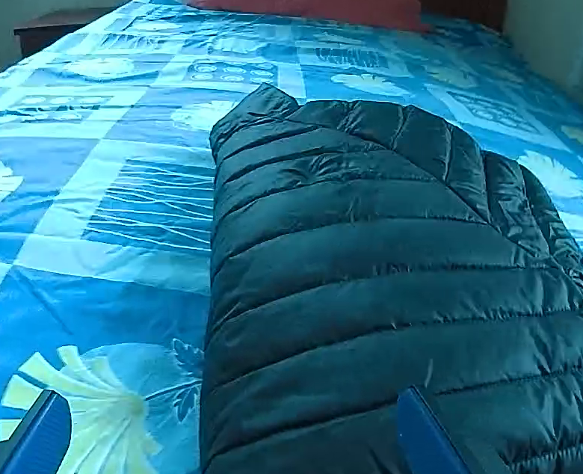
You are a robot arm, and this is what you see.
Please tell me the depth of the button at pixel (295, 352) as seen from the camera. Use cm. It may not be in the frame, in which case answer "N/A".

N/A

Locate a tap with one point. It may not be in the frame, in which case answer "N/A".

N/A

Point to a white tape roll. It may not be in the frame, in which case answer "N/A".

N/A

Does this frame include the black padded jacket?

Yes

